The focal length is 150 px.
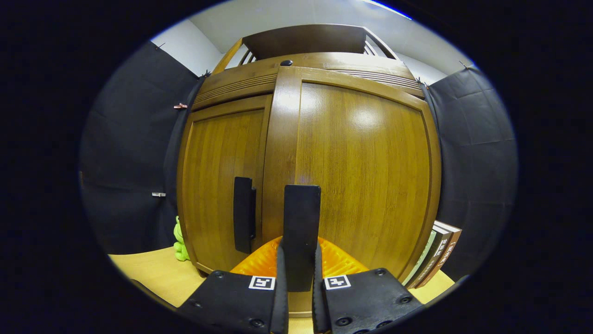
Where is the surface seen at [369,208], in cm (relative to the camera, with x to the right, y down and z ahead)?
(9.0, 5.4, 16.6)

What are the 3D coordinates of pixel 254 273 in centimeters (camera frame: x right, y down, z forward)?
(-2.8, 7.7, 7.2)

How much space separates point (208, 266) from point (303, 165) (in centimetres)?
43.3

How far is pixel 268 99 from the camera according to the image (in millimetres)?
251

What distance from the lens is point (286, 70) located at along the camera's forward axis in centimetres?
16.1

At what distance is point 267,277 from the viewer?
6.5 cm

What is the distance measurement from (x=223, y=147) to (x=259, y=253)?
0.787 ft

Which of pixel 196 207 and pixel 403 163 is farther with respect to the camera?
pixel 196 207

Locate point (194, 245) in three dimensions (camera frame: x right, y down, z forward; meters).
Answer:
(-0.283, 0.233, 0.282)

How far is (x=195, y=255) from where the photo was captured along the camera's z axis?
0.286m

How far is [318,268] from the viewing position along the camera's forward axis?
7.9 centimetres

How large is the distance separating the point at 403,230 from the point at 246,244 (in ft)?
0.833

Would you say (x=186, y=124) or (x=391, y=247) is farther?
(x=186, y=124)

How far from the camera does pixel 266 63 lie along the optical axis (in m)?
0.268

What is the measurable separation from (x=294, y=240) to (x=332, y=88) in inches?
8.03

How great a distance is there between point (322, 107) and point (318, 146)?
57 millimetres

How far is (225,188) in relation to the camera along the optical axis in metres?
0.260

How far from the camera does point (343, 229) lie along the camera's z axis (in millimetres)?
166

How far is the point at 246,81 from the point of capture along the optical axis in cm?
26.9

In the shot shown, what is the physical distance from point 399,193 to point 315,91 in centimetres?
19.0

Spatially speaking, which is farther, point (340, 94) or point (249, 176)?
point (249, 176)
